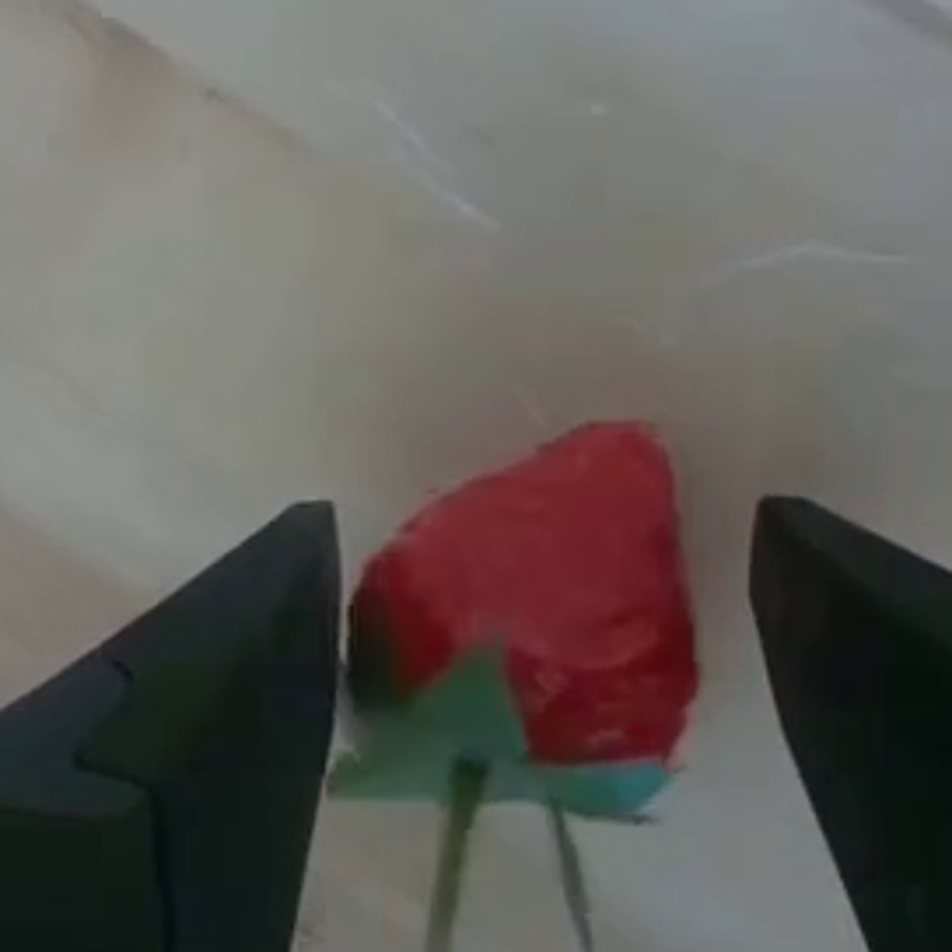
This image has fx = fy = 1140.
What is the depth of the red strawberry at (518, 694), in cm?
9.6
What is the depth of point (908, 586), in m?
0.084
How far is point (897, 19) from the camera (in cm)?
10.5
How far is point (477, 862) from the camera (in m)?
0.124
